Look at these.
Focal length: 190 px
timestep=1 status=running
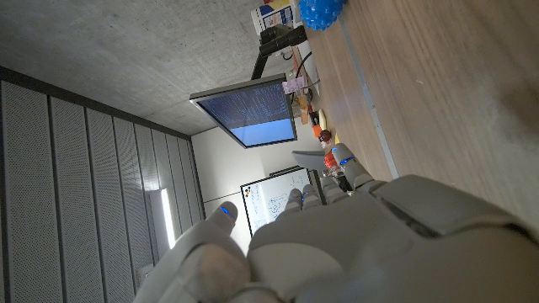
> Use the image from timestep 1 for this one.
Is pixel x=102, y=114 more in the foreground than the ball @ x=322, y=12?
no
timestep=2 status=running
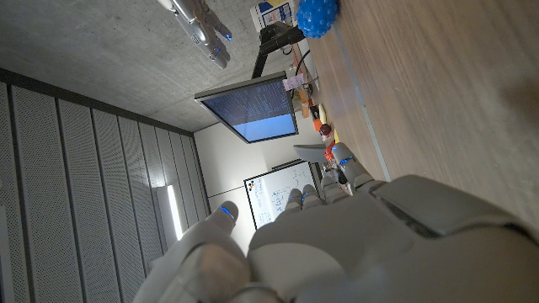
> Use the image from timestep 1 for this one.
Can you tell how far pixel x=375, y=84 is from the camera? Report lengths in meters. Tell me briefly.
Approximately 0.2 m.
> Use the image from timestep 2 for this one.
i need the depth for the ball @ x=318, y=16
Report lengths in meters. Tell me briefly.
0.3 m.
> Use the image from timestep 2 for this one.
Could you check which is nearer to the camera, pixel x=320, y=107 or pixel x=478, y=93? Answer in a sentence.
It looks like pixel x=478, y=93 is nearer.
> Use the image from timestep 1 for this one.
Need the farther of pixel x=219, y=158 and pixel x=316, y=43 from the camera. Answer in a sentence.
Pixel x=219, y=158 is more distant.
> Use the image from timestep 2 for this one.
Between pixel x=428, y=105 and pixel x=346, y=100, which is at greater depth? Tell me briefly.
Pixel x=346, y=100, by depth.
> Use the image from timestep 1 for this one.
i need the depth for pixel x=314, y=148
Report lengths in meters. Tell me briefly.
About 2.3 m.
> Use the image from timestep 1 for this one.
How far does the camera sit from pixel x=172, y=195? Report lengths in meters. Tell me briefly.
2.1 m, roughly.
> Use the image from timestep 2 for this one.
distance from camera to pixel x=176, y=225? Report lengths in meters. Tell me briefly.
Approximately 1.8 m.
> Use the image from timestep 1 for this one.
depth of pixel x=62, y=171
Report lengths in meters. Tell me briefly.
Around 1.2 m.
